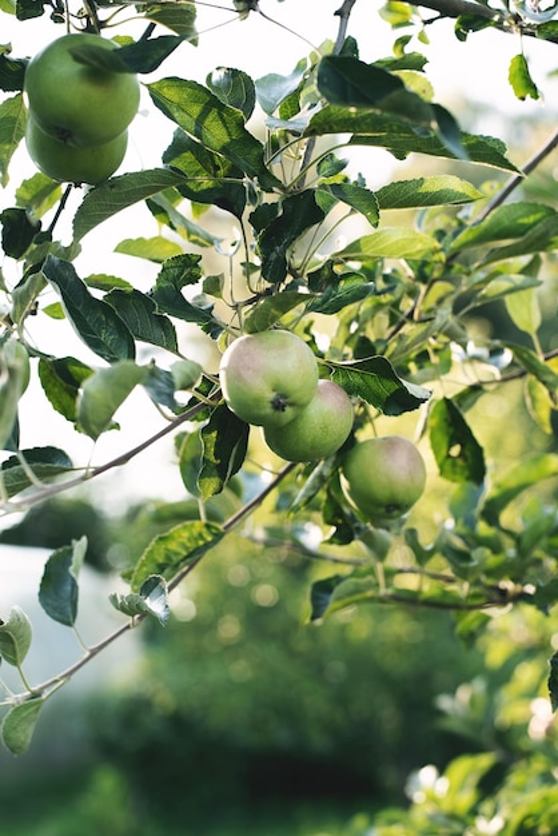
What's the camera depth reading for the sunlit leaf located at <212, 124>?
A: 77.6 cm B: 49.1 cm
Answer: A
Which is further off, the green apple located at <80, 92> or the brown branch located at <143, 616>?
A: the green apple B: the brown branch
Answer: B
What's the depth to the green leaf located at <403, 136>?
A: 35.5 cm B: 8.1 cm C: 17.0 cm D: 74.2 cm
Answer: D
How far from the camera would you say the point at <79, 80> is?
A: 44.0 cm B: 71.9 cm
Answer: B
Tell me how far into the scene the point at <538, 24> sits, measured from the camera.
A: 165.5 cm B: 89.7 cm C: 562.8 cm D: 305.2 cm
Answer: B
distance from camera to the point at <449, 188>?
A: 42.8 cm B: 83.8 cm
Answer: B
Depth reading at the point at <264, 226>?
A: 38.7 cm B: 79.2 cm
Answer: B
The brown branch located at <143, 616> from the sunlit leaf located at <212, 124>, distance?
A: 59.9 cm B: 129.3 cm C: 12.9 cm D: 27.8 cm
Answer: D
